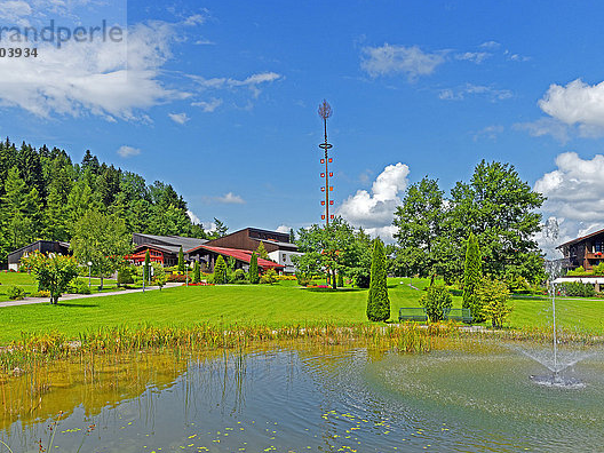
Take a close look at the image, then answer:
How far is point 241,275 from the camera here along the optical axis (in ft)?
168

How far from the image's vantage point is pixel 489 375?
39.3ft

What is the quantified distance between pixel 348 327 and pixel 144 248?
55.6 meters

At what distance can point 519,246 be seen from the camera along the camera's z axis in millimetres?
37043

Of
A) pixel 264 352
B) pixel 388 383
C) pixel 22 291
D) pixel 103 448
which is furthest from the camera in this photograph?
pixel 22 291

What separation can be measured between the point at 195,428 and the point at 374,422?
3118 millimetres

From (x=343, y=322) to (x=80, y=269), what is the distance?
1661 cm

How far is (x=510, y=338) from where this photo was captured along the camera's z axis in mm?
17639

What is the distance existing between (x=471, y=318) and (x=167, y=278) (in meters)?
39.2

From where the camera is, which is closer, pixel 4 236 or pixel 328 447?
pixel 328 447

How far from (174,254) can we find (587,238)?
2148 inches

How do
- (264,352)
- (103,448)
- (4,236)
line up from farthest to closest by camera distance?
(4,236) → (264,352) → (103,448)

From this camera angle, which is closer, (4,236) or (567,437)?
(567,437)

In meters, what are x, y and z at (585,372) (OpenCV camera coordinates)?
(7.48, 3.86, 12.57)

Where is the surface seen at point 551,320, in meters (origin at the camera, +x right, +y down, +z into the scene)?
(12.06, 4.56, 22.93)

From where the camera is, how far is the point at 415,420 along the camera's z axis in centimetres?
850

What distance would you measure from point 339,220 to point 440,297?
24.7 m

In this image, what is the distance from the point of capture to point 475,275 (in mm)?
22707

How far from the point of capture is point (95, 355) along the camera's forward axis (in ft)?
44.0

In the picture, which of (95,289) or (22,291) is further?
(95,289)

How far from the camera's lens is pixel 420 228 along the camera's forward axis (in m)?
41.9

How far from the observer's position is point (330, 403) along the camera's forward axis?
9.51 metres

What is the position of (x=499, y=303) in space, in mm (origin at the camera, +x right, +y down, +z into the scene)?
(8148, 3193, 19596)
